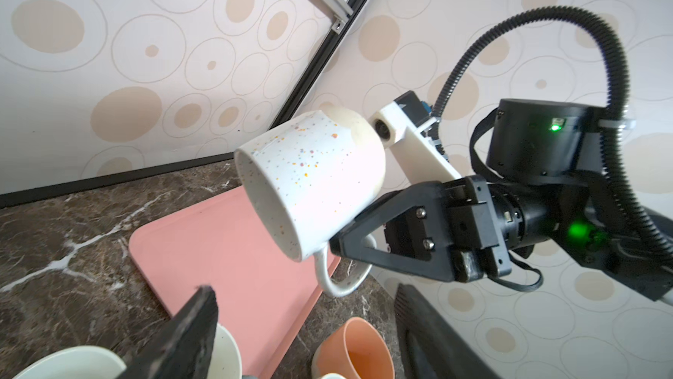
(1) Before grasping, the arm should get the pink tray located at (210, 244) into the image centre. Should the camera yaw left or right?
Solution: left
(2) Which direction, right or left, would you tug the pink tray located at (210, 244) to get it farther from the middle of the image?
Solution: left
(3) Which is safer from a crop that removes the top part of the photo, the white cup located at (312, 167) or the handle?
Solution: the handle
